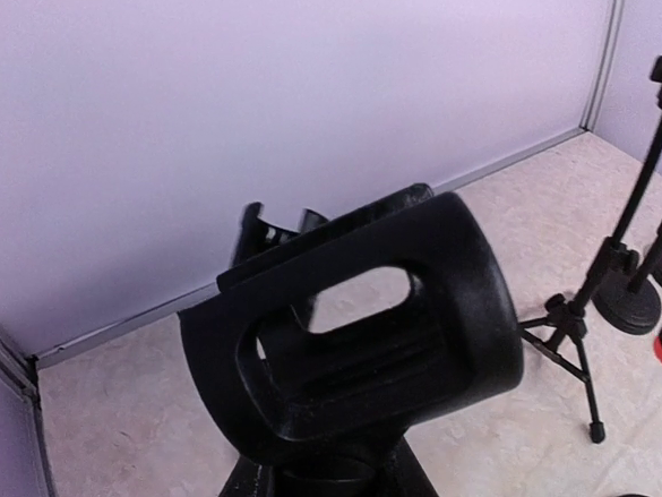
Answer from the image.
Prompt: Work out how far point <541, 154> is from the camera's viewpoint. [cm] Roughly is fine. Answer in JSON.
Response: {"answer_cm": 68}

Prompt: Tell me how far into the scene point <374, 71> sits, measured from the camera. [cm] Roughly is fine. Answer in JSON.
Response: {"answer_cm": 42}

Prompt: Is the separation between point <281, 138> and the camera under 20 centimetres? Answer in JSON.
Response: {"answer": false}

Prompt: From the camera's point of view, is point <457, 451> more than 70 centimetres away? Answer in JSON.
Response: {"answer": false}

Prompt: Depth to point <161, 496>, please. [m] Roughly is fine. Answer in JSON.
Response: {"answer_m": 0.27}

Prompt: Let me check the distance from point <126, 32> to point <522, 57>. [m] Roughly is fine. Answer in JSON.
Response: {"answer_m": 0.57}

